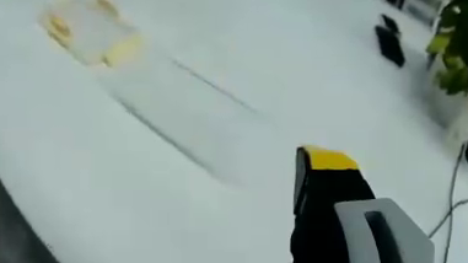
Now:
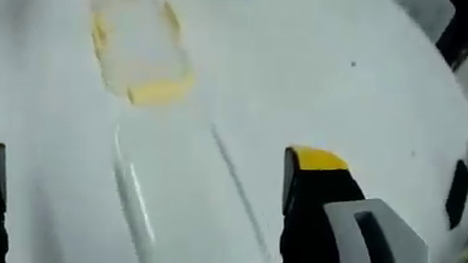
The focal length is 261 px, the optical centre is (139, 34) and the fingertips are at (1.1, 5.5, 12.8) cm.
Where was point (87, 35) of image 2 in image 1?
[47, 39]
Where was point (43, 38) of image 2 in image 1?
[14, 51]
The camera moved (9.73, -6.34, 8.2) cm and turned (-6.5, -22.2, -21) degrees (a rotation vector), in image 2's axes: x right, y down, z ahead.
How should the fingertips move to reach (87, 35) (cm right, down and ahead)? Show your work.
Match in image 1: (47, 39)
Lens distortion: small
With the camera's turn undone = (47, 39) rotated by (6.5, 22.2, 21) degrees = (159, -4)
Shift in x = 159 - 87 = 72 px
Pixels from centre = 159 - 139 = 20 px
Depth = (focal length · move right - pixels from centre · move ahead) / shift = (261 · 9.73 - 20 · 8.2) / 72 = (2539.53 - 164) / 72 = 2375.53 / 72 = 33.0 cm
Right of the camera ≈ -6.7 cm
Down from the camera ≈ 0.0 cm
From the fingertips = (right, down, depth) - fingertips = (-6.7, 0.0, 33.0) - (1.1, 5.5, 12.8) = (-7.8, -5.5, 20.2) cm
Would closing now pinch that exact spot? no
